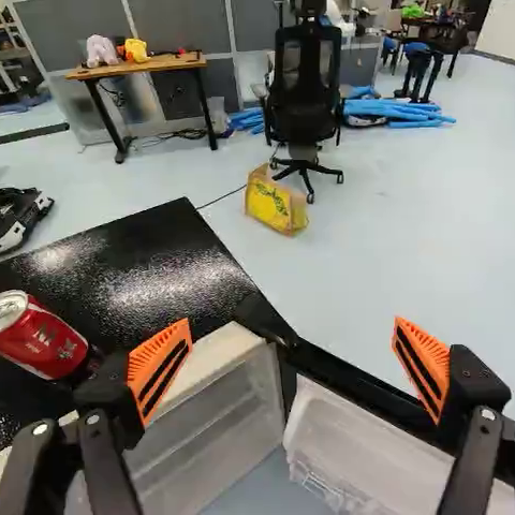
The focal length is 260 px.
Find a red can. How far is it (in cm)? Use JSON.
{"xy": [34, 336], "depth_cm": 26.6}
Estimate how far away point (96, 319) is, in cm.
35.9
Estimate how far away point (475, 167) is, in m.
2.266
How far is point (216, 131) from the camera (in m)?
2.579
